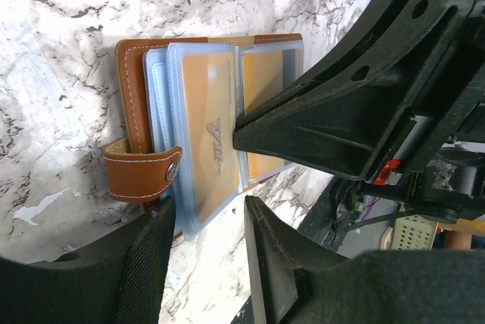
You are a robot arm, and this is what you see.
Question: Measured only along the gripper's pointing direction, how far away from the fingertips is the pocketed gold card at x=207, y=69?
Answer: Around 0.050 metres.

Question: teleop check: sideways distance from claw to the wallet at x=162, y=62?
Answer: Left by 0.018 metres.

Question: How far ahead along the tool axis is the wallet at x=162, y=62 from the TCP?
Answer: Around 0.031 metres.

